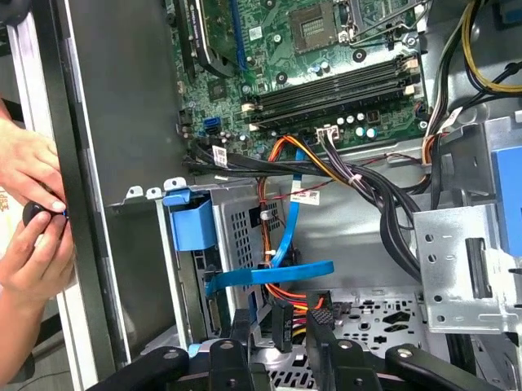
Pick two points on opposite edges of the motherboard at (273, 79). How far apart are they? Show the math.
Real size ≈ 24.9 cm
Endpoints: (177, 79), (422, 79)
Size in pixels = 422 - 177 = 245 px
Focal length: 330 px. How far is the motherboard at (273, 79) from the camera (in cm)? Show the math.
Distance = focal length · real size / size in pixels = 330 · 24.9 / 245 = 33.5 cm
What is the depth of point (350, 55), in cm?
29.5
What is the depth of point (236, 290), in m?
0.219
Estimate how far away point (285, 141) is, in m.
0.291
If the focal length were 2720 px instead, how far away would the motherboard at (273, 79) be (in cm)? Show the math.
Distance = focal length · real size / size in pixels = 2720 · 24.9 / 245 = 276.4 cm
